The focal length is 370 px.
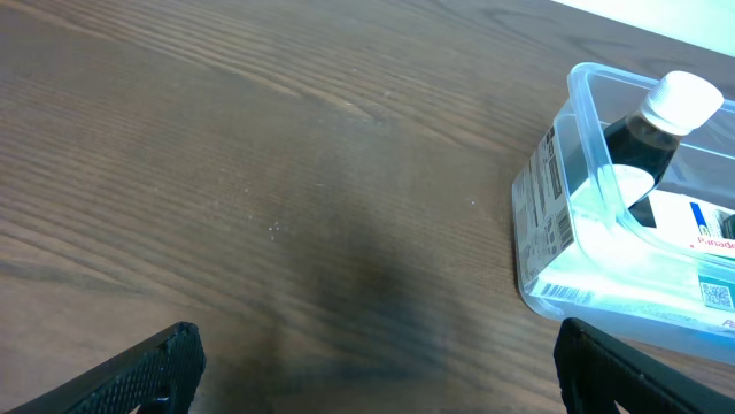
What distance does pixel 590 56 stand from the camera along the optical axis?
1.440ft

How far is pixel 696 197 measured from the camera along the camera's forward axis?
274mm

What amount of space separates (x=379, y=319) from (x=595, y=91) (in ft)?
0.610

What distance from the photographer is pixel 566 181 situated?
20.1cm

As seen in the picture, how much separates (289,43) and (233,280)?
0.235 meters

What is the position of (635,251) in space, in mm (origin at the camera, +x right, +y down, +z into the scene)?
(120, 20, 168)

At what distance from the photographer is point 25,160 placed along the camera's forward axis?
22.6 centimetres

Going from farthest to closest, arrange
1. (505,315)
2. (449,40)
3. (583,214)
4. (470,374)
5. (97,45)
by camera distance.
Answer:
(449,40) > (97,45) > (505,315) > (470,374) > (583,214)

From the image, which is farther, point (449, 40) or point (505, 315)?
point (449, 40)

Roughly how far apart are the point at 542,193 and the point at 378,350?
0.134 m

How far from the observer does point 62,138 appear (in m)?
0.240

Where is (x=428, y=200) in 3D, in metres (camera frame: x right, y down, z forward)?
(0.041, -0.005, 0.267)

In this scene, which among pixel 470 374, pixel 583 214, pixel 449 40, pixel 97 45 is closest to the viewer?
pixel 583 214

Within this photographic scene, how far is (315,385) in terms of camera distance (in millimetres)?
186

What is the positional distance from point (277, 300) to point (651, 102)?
0.756 ft

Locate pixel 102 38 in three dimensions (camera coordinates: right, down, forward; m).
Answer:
(-0.218, -0.138, 0.300)

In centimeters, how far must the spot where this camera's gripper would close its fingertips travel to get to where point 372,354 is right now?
11.4

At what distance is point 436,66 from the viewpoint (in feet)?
1.202

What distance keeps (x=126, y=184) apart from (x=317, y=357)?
0.158 meters

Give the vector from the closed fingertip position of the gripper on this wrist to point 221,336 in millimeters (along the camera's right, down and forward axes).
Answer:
(-76, 32, 96)

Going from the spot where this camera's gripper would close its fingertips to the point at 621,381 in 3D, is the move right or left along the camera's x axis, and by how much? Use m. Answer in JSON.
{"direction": "right", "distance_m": 0.044}

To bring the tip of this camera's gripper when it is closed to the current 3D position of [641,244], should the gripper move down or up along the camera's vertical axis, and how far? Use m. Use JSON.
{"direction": "up", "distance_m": 0.018}

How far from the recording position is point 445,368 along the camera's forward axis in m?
0.203

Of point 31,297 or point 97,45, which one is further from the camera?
point 97,45

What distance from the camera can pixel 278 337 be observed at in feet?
0.643

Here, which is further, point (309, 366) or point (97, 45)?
point (97, 45)

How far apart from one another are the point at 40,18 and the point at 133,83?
10.9cm
